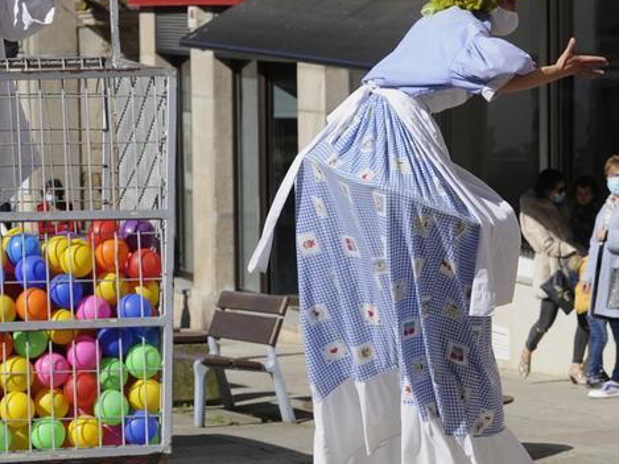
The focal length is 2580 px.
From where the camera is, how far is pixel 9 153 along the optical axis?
6675 millimetres

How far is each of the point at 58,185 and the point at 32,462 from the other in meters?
0.88

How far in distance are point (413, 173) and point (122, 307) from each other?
10.2 feet

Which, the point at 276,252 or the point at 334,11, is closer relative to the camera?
the point at 334,11

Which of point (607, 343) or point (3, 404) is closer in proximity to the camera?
point (3, 404)

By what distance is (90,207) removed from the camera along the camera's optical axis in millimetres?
6187

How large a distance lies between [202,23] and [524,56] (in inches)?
673

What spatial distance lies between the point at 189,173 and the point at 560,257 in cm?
930

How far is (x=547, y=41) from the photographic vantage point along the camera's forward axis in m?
19.6

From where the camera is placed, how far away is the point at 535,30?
776 inches

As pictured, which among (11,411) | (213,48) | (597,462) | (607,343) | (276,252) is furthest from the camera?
(276,252)

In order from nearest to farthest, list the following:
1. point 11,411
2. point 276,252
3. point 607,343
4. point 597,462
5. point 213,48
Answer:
point 11,411, point 597,462, point 607,343, point 213,48, point 276,252

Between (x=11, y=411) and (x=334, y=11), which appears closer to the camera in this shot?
(x=11, y=411)

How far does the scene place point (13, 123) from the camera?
6566 mm

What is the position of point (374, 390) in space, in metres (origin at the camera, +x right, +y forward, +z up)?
(0.23, 9.07, -0.56)

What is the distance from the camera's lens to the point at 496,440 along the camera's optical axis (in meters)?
9.24

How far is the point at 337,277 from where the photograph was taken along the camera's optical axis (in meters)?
9.04

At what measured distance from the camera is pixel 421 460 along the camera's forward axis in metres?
9.08

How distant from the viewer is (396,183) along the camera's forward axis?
889 cm

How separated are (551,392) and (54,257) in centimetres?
1219

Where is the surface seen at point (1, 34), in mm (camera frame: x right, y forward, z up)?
(-965, 8149, 620)

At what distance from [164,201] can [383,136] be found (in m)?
3.00

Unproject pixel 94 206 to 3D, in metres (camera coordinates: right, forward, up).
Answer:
(-0.52, 6.25, 0.06)
